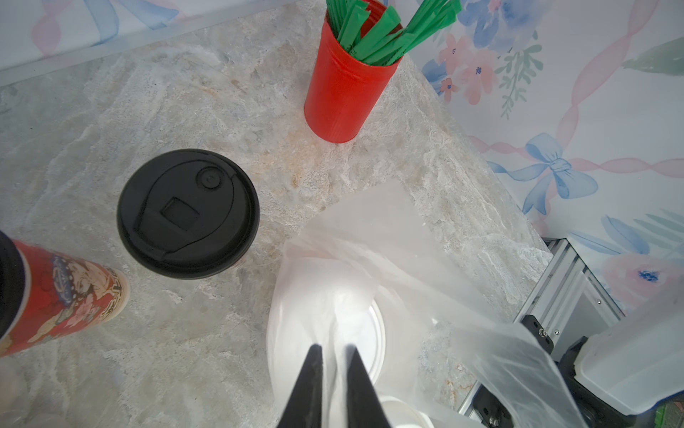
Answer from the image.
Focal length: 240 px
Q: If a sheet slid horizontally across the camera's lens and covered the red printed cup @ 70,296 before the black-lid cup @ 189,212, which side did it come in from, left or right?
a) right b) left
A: b
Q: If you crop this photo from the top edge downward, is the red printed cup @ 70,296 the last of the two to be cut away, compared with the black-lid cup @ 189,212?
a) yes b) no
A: a
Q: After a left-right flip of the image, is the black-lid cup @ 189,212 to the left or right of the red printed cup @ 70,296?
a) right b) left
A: b
